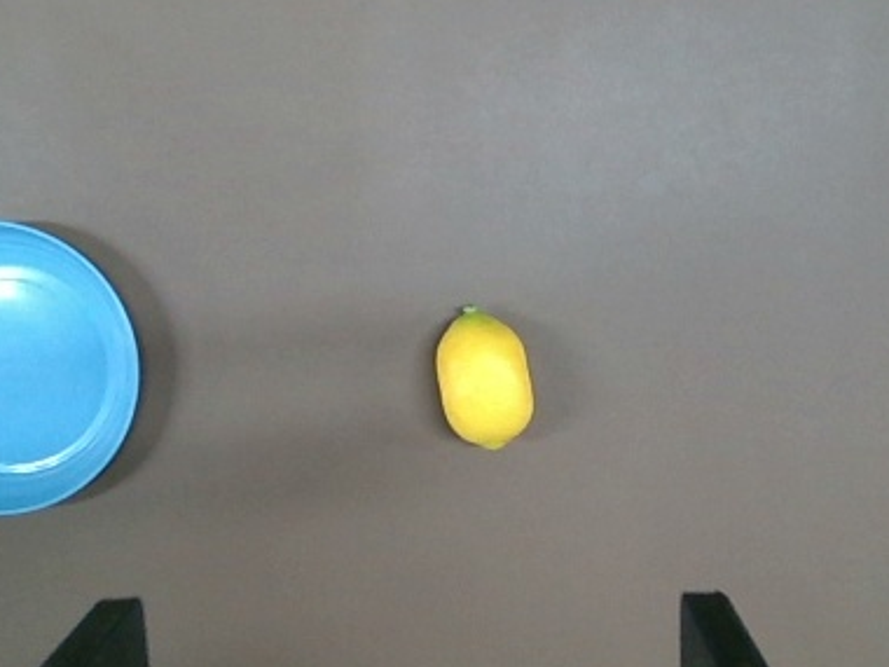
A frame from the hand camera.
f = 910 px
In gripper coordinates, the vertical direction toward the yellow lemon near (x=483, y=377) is down.
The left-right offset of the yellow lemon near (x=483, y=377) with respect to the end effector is 1.9 cm to the right.
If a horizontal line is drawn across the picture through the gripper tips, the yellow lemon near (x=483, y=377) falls above it.
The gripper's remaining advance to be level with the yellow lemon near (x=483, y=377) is 39.7 cm.
